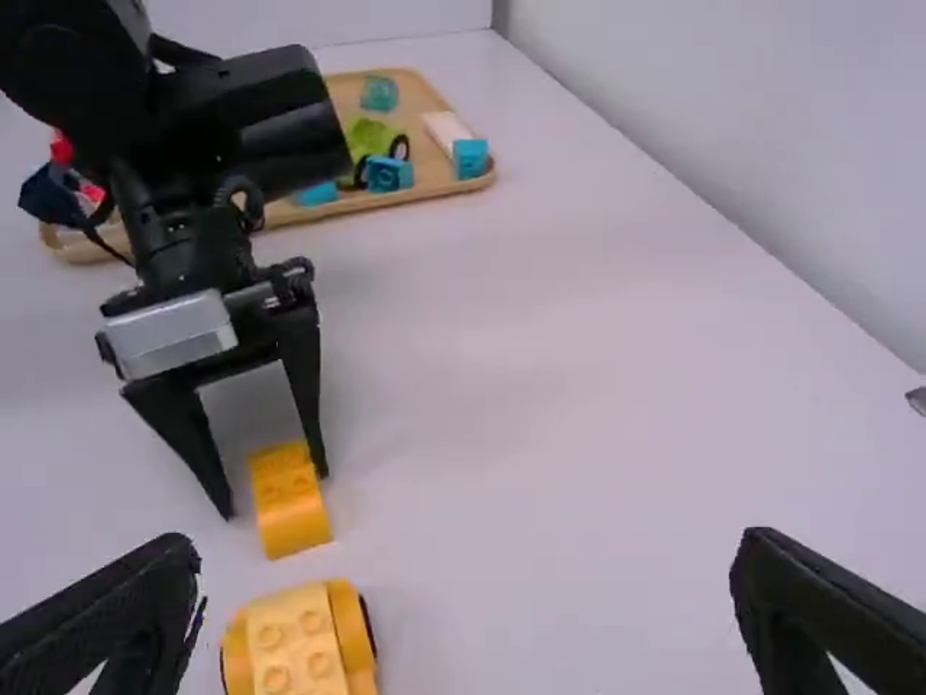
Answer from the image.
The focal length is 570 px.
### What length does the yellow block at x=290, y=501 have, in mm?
about 54 mm

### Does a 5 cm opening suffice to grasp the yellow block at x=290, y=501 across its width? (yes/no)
yes

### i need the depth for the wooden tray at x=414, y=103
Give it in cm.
about 62.8 cm

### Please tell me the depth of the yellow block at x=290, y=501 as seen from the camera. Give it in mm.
about 274 mm

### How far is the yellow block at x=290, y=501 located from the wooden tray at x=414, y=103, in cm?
about 49.9 cm

